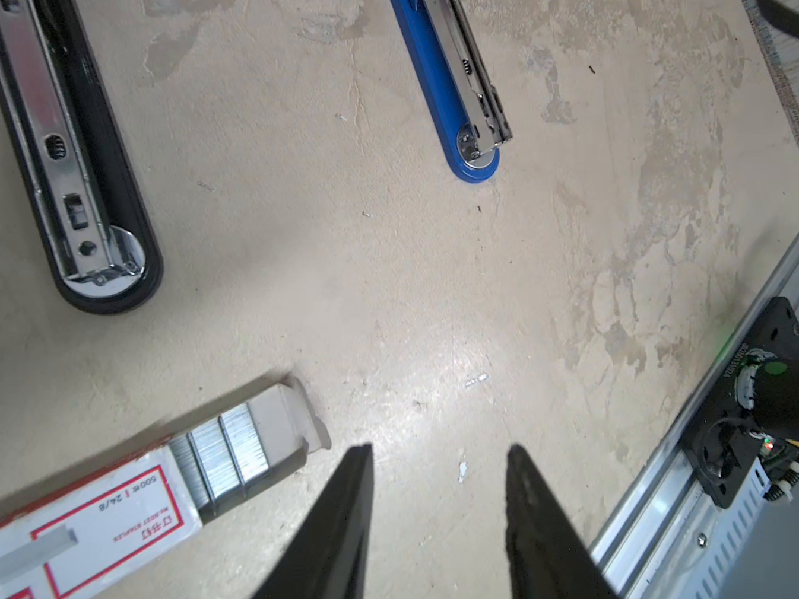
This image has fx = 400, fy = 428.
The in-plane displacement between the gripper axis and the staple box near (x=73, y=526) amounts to 14 centimeters to the left and 7 centimeters down.
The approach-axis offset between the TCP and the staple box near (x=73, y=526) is 3 centimeters.
